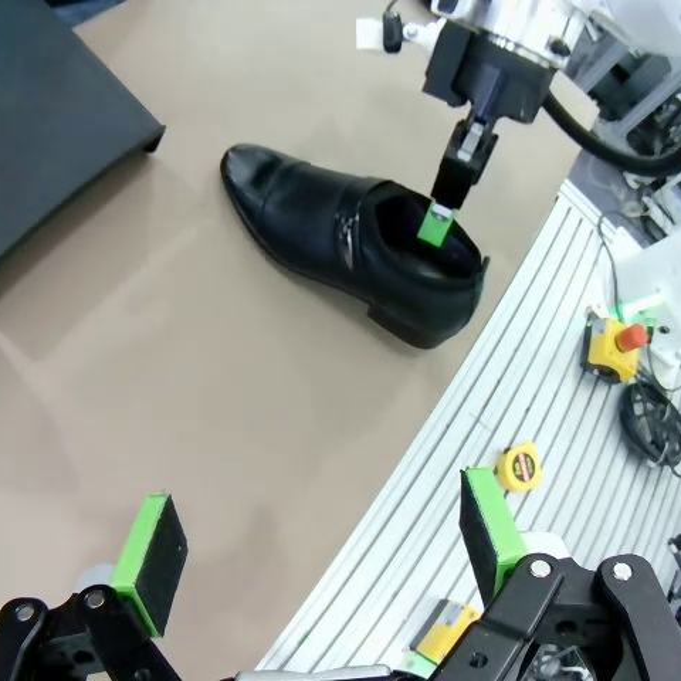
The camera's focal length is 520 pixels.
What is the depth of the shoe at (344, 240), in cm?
44.6
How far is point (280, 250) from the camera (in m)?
0.45
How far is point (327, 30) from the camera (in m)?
0.60
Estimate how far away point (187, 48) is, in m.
0.52
